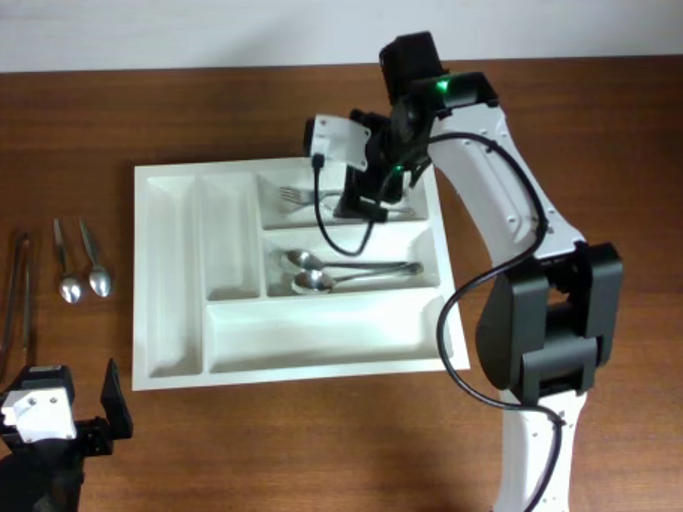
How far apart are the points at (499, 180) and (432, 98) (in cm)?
11.4
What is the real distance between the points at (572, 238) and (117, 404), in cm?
46.7
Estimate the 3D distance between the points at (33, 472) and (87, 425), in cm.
10.4
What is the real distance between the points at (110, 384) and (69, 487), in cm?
11.5
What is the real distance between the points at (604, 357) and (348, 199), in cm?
34.7
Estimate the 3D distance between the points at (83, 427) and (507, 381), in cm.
41.2
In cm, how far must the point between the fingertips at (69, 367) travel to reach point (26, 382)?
5.0
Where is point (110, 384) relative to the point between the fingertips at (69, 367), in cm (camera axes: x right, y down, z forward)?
5.7, 1.1, -4.8
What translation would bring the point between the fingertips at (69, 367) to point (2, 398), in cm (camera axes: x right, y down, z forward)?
-5.7, 2.6, -5.3
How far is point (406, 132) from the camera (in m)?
0.68
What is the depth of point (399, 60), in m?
0.74
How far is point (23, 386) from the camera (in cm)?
77.6
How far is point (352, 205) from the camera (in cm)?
81.6
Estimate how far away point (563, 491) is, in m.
0.64
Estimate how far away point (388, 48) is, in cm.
74.6
